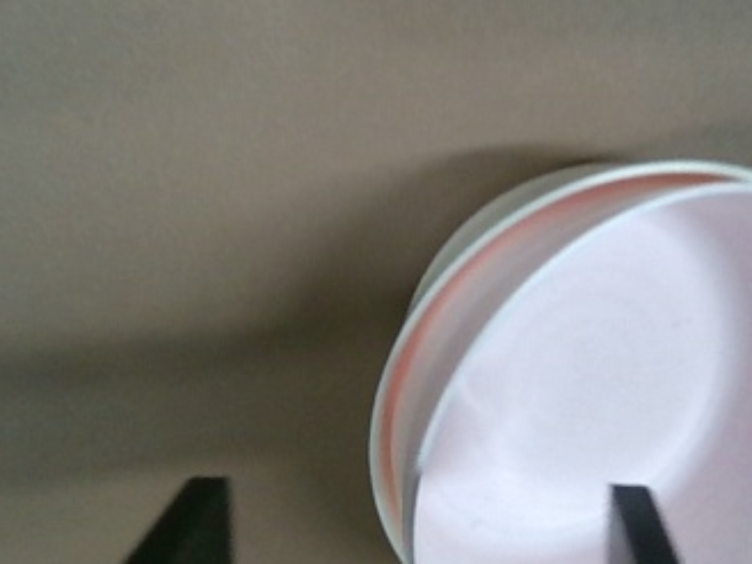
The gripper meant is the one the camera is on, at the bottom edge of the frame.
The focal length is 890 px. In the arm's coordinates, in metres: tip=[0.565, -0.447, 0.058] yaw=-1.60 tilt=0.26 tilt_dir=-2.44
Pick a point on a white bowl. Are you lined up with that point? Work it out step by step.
White bowl: pixel (490, 236)
Going straight down, the gripper lands at: (417, 554)
Offset right in the picture ≈ 0.018 m
Offset up in the picture ≈ 0.056 m
Picture right, in the arm's axes = (cos(yaw), sin(yaw)) = (cos(-1.60), sin(-1.60)) = (-0.029, -1.000)
Picture up, in the arm's axes = (-sin(yaw), cos(yaw)) = (1.000, -0.029)
Move = offset right × picture right + offset up × picture up = 0.018 × (-0.029, -1.000) + 0.056 × (1.000, -0.029) = (0.055, -0.020) m
Goal = tip + move = (0.565, -0.447) + (0.055, -0.020) = (0.620, -0.467) m
Length of the move = √(0.055² + (-0.020)²) = 0.059 m
Lined up (within 0.02 m)? 0.059 ≥ 0.02, so no
